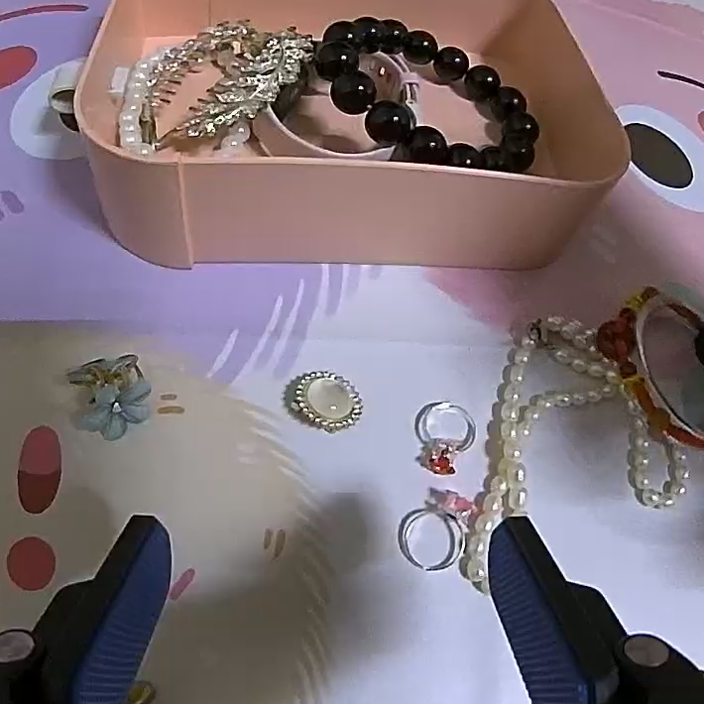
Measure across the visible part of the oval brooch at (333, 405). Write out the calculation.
Real size ≈ 2.3 cm
Endpoints: (288, 383), (359, 418)
Size in the image = √((359 − 288)² + (418 − 383)²) = 79 px
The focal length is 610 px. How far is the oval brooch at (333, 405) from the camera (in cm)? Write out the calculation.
Depth = focal length × real size / size in the image = 610 × 2.3 / 79 = 17.8 cm
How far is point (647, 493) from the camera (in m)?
0.17
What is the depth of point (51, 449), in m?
0.16
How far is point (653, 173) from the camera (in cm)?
23.8
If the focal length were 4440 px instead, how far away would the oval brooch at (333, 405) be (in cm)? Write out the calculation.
Depth = focal length × real size / size in the image = 4440 × 2.3 / 79 = 129.3 cm
